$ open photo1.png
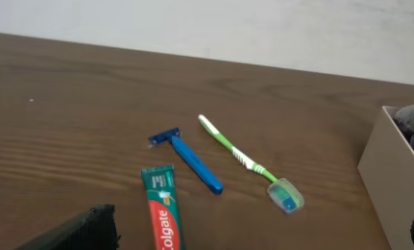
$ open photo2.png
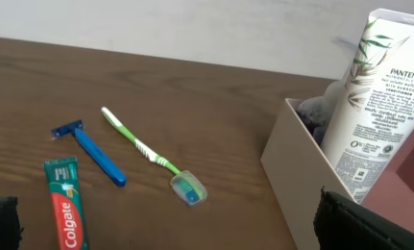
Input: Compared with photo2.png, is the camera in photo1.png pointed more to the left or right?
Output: left
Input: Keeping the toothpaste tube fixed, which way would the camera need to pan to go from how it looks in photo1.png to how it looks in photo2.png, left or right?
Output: right
